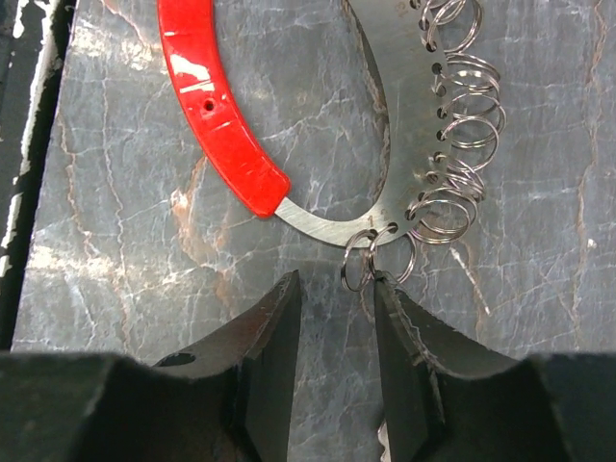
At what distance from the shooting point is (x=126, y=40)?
0.461 ft

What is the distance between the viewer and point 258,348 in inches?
3.19

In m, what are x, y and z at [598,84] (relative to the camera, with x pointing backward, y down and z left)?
(-0.164, -0.062, -0.122)

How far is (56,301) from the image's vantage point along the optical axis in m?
0.14

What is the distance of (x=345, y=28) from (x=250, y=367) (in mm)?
126

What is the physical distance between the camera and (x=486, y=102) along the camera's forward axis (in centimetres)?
15.8

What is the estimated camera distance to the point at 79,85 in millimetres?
140

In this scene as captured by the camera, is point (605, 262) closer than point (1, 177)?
No

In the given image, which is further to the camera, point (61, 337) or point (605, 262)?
point (605, 262)

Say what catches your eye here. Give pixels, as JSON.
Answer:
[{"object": "keyring", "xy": [397, 115]}, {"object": "endmost small ring", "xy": [356, 262]}]

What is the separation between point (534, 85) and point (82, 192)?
0.567 feet

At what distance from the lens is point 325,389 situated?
0.527ft

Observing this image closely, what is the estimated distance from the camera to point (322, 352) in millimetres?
159

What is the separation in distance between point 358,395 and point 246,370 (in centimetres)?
10.7

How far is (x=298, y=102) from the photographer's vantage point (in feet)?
0.49

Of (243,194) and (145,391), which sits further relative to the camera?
(243,194)

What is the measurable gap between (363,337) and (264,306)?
0.07 meters

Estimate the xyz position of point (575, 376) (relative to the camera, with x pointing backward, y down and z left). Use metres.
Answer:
(-0.031, 0.012, -0.021)
